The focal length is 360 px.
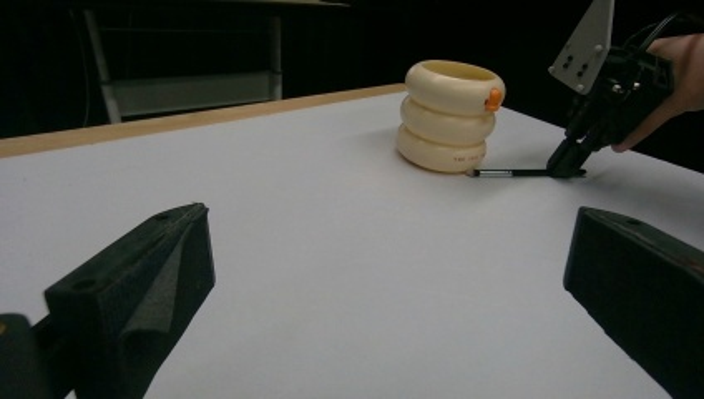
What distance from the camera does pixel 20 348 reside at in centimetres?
4.7

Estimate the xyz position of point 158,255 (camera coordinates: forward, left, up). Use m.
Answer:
(0.068, 0.036, -0.011)

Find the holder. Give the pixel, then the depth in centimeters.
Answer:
(449,117), 35.2 centimeters

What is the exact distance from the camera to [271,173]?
1.150 feet

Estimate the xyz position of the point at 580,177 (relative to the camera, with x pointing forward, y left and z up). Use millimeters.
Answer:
(422, -271, 26)

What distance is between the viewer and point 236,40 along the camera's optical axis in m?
1.63

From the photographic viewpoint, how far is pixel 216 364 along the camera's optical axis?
0.594 ft

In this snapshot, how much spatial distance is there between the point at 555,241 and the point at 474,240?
76mm

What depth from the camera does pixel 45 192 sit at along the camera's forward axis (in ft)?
0.94

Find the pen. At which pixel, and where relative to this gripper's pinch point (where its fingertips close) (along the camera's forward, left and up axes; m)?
(517, 173), offset (0.291, -0.177, 0.035)

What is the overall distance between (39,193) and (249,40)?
1.57 metres

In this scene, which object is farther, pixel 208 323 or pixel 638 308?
pixel 208 323

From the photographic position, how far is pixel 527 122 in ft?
1.88

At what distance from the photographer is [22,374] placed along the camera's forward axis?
0.151 feet

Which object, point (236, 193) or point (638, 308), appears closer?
point (638, 308)

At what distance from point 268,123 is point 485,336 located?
1.170 feet

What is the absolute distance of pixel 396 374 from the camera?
187 millimetres

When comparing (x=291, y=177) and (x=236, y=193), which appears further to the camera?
(x=291, y=177)

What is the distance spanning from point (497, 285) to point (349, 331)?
11.5 cm
